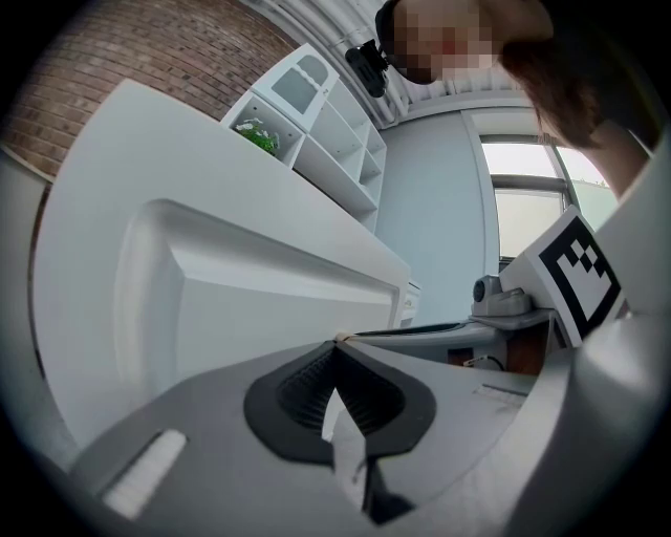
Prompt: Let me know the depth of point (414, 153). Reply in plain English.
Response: I'd estimate 132.2 cm.

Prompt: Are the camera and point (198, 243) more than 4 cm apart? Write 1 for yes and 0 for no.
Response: 1

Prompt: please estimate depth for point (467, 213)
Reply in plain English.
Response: I'd estimate 95.5 cm.

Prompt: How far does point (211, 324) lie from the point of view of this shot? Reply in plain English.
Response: 8.1 cm from the camera.

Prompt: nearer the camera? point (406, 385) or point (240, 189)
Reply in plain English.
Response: That would be point (406, 385).

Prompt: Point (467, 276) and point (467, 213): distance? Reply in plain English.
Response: approx 48.1 cm

